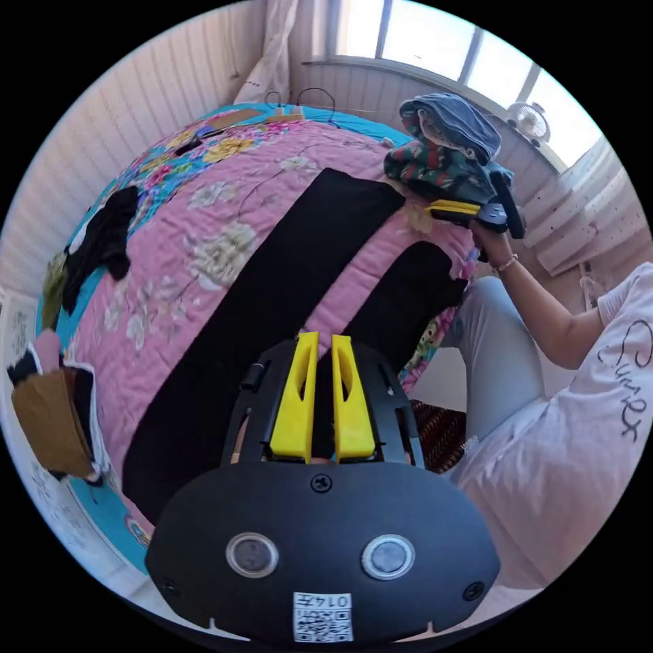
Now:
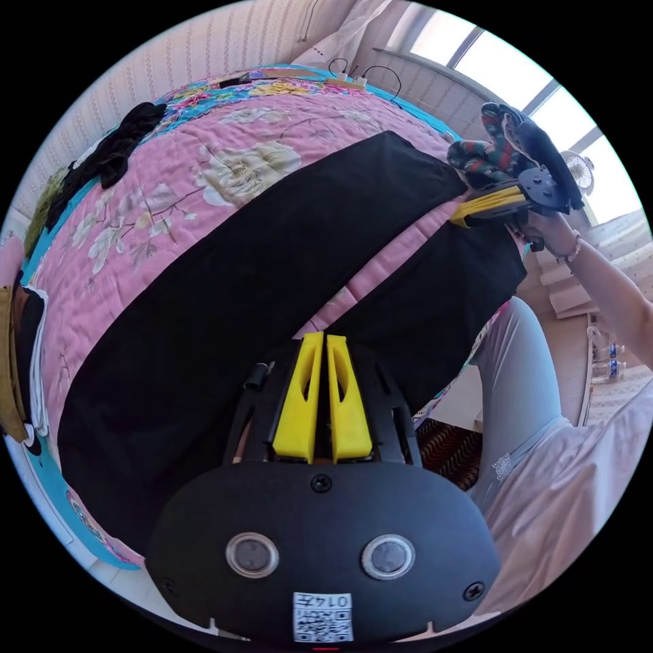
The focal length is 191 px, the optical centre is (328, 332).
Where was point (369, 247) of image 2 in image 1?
[315, 297]
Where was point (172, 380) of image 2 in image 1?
[213, 408]
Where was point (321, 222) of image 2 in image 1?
[280, 289]
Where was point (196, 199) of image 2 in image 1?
[195, 287]
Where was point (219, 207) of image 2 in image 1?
[213, 291]
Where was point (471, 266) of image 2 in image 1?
[409, 277]
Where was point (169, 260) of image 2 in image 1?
[193, 336]
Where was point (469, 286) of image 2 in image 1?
[407, 297]
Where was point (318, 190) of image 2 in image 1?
[274, 262]
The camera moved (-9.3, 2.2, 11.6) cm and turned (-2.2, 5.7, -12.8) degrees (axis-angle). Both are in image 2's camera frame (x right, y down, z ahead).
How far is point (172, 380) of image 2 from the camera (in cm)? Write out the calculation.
Match in image 1: (213, 408)
Lens distortion: too large to triangulate
Estimated depth ≈ 16.2 cm
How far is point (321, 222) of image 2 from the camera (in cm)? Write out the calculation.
Match in image 1: (280, 289)
Lens distortion: too large to triangulate
Estimated depth ≈ 21.9 cm
